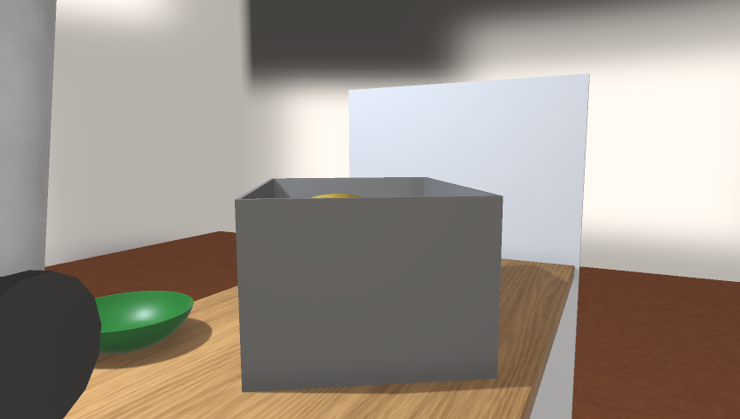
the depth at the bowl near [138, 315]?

74.4 cm

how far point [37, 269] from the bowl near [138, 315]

52.2 cm

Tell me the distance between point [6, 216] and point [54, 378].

9.3 cm

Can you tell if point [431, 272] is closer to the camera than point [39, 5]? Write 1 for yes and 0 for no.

0

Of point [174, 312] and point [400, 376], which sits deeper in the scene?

Point [174, 312]

